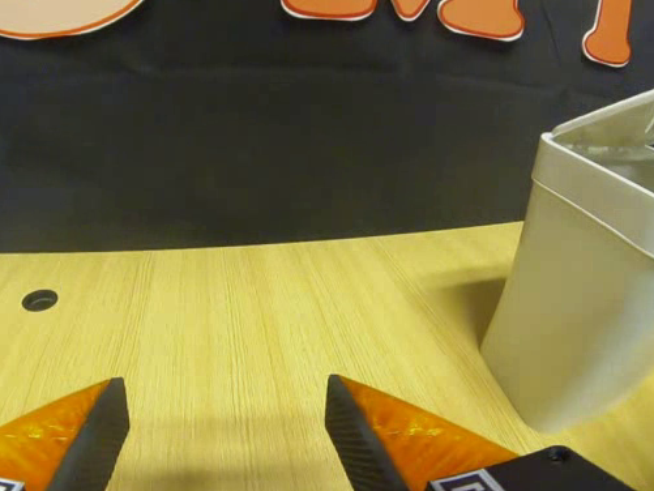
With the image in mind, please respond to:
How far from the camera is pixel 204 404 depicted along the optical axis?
37.3 centimetres

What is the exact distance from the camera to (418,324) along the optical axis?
507mm

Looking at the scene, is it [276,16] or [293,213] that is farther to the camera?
[293,213]

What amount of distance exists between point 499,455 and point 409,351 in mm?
380

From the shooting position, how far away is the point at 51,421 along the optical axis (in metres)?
0.097

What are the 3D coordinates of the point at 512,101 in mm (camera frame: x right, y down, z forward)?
(291, -230, 551)

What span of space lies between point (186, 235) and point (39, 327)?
24.5 centimetres

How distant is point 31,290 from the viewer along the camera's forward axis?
1.499 feet

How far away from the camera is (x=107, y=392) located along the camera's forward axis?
12.6 centimetres

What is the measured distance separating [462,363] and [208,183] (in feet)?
1.318

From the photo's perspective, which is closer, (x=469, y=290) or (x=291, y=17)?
(x=291, y=17)

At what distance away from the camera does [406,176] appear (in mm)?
589

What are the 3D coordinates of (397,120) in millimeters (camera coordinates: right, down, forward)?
(99, -182, 525)

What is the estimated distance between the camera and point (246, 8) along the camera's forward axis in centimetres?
37.7

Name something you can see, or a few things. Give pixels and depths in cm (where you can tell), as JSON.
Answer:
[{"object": "wooden table", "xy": [227, 316], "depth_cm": 48.4}, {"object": "white garbage bin", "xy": [599, 303]}]

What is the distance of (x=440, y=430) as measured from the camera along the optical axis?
11.5 centimetres

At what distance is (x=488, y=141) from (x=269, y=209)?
352 millimetres
